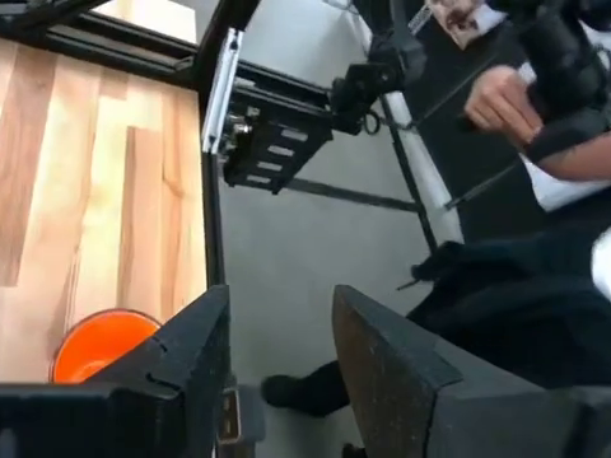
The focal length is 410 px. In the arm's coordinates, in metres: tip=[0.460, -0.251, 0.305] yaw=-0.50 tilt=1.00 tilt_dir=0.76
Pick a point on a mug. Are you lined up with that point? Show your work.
Mug: at (101, 346)
Spot straight below the gripper: (106, 440)
Offset right in the picture ≈ -0.026 m
Offset up in the picture ≈ 0.050 m
Picture right, in the arm's axes = (cos(yaw), sin(yaw)) = (cos(-0.50), sin(-0.50)) = (0.878, -0.479)
Picture up, in the arm's axes = (-sin(yaw), cos(yaw)) = (0.479, 0.878)
Move = offset right · picture right + offset up · picture up = -0.026 · (0.878, -0.479) + 0.050 · (0.479, 0.878) = (0.001, 0.056) m
New position = tip + move = (0.460, -0.251) + (0.001, 0.056) = (0.461, -0.195) m
Distance to move = √(0.001² + 0.056²) = 0.056 m
Lined up (within 0.02 m)? 0.056 ≥ 0.02, so no
